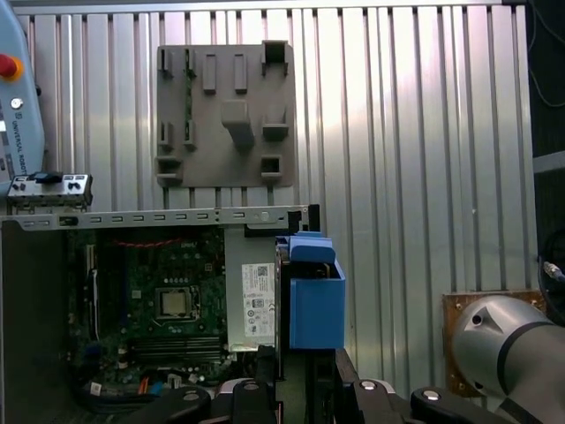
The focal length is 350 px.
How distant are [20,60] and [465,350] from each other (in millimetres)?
755

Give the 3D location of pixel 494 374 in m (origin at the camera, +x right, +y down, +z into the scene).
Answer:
(0.274, 0.205, 0.447)

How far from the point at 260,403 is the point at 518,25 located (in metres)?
0.693

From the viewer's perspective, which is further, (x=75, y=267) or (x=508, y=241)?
(x=508, y=241)

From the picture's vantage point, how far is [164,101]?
0.525 m

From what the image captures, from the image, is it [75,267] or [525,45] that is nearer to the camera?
[75,267]

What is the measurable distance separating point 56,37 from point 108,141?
18.2 centimetres

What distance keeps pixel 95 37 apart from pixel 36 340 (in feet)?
1.451

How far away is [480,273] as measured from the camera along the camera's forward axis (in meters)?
0.541

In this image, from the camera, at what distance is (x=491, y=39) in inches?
21.66

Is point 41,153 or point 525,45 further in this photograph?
point 525,45

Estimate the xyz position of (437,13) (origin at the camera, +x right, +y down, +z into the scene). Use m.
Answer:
(0.245, -0.322, 0.548)

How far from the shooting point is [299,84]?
0.539m

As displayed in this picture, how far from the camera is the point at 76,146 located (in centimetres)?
52.7

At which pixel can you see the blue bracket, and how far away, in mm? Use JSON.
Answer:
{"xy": [317, 305], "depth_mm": 121}

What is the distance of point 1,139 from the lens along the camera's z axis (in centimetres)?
49.5

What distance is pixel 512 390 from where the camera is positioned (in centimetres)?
41.5

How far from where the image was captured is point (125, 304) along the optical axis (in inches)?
19.91
